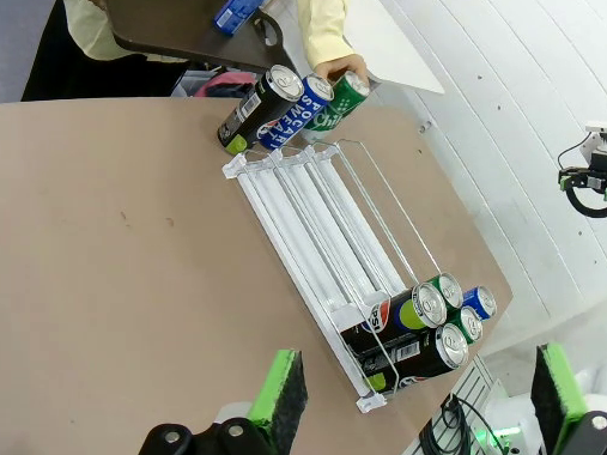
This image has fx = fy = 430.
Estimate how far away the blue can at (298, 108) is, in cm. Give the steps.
Actual span ≈ 13.2 cm
Opposite edges: (263, 144), (326, 81)
Span in pixels = sqrt((326 - 263)^2 + (144 - 81)^2) = 89 px
Distance = focal length * actual span / span in pixels = 430 * 13.2 / 89 = 63.8 cm
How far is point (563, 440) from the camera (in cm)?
9.2
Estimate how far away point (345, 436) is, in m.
0.499
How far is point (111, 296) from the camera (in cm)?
37.9
